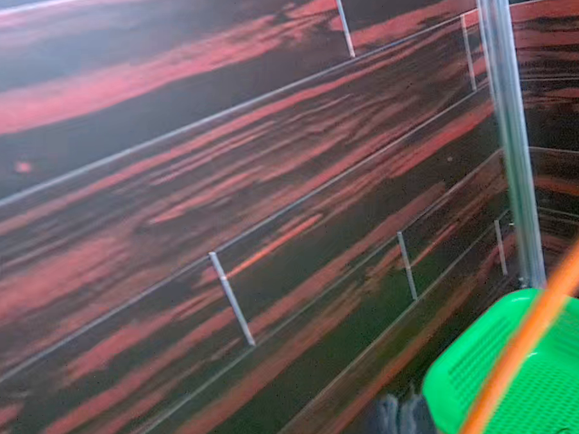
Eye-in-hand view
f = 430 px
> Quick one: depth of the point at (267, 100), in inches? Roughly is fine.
17 in
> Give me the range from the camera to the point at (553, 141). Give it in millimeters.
593 mm
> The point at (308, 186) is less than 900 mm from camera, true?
yes
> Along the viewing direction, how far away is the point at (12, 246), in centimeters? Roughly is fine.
37 cm
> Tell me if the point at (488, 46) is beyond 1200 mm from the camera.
no
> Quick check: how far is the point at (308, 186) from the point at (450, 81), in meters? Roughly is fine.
0.27 m
